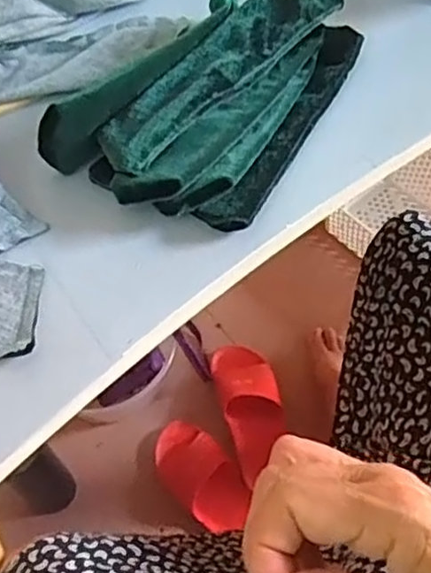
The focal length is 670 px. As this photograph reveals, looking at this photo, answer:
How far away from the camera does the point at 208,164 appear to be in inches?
13.36

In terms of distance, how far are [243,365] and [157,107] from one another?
0.714 meters

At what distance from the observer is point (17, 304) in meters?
0.318

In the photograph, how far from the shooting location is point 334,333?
1.035 meters

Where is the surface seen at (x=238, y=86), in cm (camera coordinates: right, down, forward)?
(1.3, -11.1, 36.3)

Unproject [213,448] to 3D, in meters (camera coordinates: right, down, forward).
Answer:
(-0.002, 0.229, 0.956)

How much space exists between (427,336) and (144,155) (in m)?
0.341

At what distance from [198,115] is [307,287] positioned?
2.611 feet

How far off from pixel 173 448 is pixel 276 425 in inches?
5.97

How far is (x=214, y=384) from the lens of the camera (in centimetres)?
101.1

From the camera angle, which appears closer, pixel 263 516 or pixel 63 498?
pixel 263 516

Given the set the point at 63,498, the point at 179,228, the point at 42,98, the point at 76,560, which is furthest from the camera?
the point at 63,498

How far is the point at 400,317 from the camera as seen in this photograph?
594 mm

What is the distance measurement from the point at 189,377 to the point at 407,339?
475mm

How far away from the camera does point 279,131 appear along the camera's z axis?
1.203 ft

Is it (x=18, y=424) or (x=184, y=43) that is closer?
(x=18, y=424)

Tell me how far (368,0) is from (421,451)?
0.348 metres

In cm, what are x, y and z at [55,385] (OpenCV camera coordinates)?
(-7.1, 4.4, 30.1)

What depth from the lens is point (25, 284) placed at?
325 mm

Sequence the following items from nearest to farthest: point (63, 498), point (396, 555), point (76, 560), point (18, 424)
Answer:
point (396, 555) < point (18, 424) < point (76, 560) < point (63, 498)

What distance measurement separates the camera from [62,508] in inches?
37.49

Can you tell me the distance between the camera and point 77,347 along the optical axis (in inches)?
12.27

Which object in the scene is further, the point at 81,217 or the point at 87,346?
the point at 81,217
